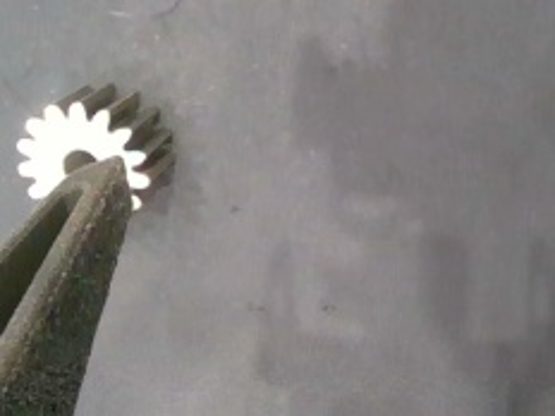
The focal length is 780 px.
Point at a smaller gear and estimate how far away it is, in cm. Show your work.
Position in the image: (92, 130)
Endpoints: (28, 137), (173, 153)
Size in the image = √((173 − 28)² + (153 − 137)²) = 146 px
Actual size ≈ 5.3 cm
Depth = focal length × actual size ÷ size in the image = 780 × 5.3 ÷ 146 = 28.3 cm
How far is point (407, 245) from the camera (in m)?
0.316
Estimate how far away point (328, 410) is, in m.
0.353
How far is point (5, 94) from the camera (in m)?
0.312
